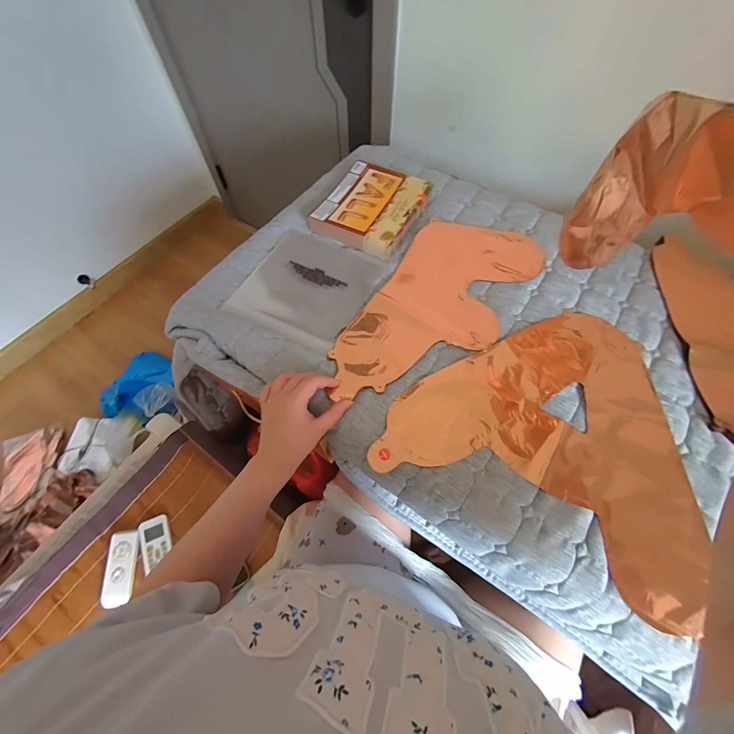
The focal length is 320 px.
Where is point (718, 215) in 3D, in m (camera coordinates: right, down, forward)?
(0.407, -0.176, 0.371)

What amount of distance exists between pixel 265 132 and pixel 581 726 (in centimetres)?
201.3

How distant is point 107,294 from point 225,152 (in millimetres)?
809

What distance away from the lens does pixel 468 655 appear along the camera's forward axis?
0.260 m

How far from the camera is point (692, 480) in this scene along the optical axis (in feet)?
1.336

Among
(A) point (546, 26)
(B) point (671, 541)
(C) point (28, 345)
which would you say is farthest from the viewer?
(C) point (28, 345)

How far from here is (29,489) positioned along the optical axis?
1.009 meters

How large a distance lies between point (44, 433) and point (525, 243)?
1.535m

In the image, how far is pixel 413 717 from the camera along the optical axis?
0.664ft

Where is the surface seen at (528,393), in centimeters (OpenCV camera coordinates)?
(22.7, 3.7, 45.0)

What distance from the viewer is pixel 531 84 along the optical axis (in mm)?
673

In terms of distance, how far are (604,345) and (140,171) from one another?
6.291ft

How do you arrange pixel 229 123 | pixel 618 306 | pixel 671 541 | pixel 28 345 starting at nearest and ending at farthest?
pixel 671 541 → pixel 618 306 → pixel 28 345 → pixel 229 123

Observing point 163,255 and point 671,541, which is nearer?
point 671,541

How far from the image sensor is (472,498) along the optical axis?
396 mm

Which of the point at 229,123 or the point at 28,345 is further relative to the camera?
the point at 229,123

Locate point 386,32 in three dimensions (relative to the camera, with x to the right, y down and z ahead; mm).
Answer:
(44, -754, 723)

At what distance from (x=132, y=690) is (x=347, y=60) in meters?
1.165

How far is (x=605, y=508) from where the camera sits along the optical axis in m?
0.386

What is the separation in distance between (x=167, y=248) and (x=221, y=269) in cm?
114.3

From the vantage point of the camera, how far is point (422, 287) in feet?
1.767

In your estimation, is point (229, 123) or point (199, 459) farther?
point (229, 123)

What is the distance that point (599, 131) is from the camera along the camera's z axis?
2.114 feet
